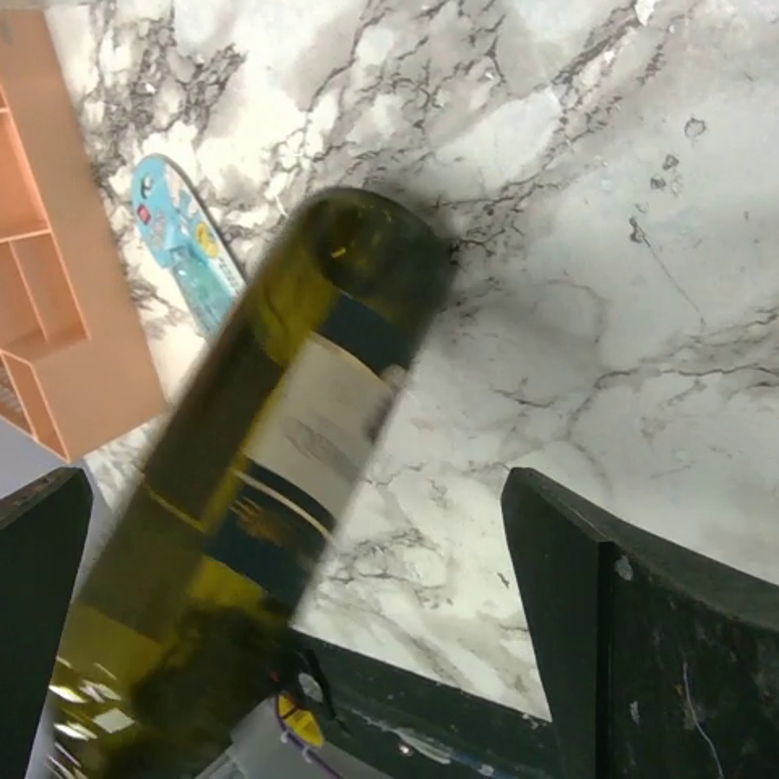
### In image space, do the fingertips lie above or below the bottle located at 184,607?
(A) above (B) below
(A)

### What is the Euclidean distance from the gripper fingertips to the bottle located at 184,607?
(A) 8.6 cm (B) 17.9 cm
(A)

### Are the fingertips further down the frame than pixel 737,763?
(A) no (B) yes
(A)

